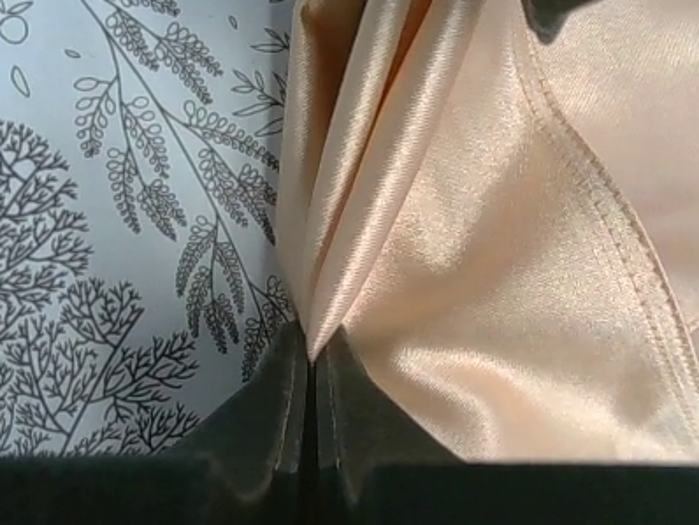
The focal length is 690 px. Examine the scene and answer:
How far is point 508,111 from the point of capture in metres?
0.163

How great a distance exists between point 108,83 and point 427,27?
6.8 cm

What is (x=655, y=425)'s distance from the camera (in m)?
0.178

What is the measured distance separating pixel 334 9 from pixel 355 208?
4.5cm

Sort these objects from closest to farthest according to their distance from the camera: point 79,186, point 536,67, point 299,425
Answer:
1. point 299,425
2. point 79,186
3. point 536,67

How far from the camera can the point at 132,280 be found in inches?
5.65

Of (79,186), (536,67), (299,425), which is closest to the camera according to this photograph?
(299,425)

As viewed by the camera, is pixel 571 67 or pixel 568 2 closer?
pixel 568 2

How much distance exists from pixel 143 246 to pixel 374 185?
0.050 meters

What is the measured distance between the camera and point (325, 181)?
0.465ft

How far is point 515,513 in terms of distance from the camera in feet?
0.108

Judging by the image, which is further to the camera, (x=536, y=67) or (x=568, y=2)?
(x=536, y=67)

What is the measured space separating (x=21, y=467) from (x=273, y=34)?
5.28 inches

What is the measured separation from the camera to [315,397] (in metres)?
0.103

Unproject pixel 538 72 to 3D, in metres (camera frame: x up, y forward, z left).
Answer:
(0.045, 0.165, -0.045)

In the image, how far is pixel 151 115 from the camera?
145mm

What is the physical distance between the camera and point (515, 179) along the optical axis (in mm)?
164

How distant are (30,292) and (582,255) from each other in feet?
0.405

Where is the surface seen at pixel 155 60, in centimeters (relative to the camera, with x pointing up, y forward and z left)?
(4.3, 14.5, 4.2)

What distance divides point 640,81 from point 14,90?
147mm

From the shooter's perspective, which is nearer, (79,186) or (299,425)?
(299,425)

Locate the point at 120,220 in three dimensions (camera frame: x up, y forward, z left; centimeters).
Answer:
(0.9, 14.3, 4.8)

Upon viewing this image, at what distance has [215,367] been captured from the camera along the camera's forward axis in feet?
0.489
